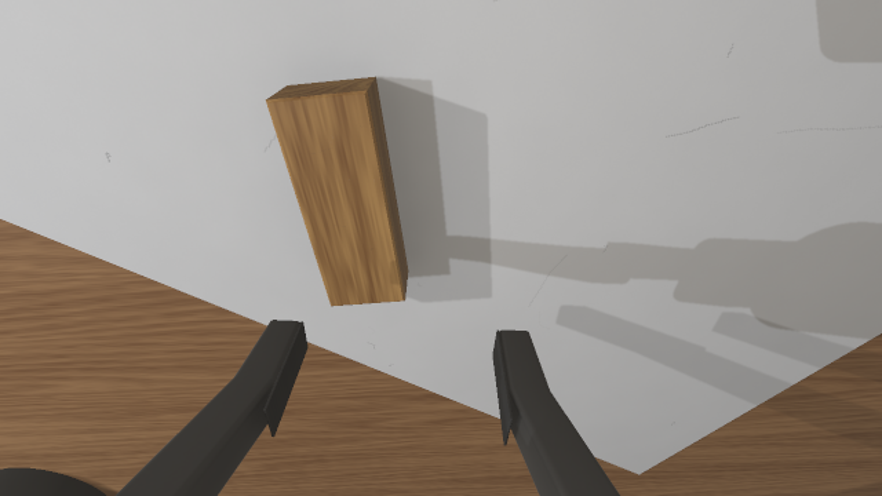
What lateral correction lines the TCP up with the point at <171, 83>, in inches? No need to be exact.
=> left: 3 inches
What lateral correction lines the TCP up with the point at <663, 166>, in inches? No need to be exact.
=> right: 4 inches
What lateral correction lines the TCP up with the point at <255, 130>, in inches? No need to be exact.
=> left: 2 inches
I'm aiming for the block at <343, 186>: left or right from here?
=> left
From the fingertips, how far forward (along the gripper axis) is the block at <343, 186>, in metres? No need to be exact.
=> 0.04 metres
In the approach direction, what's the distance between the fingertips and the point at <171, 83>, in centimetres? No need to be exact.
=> 6 centimetres
